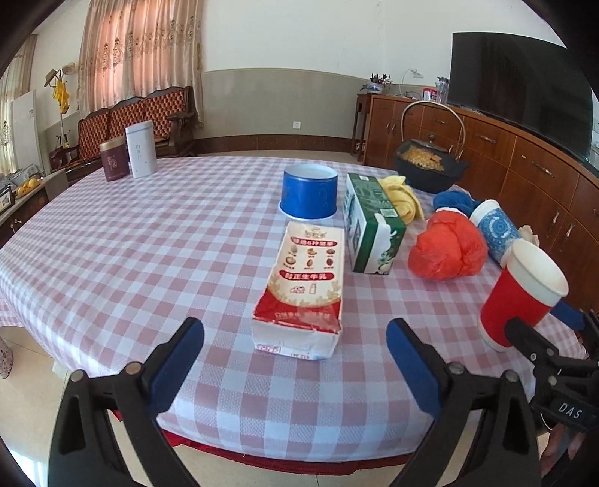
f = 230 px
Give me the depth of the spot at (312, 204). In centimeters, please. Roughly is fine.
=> 27 centimeters
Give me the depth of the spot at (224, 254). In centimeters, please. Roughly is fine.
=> 22 centimeters
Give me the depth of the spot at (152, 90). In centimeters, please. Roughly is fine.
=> 168 centimeters
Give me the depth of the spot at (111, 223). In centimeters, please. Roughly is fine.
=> 26 centimeters
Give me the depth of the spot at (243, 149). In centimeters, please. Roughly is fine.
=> 237 centimeters
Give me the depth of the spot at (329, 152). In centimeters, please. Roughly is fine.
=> 249 centimeters
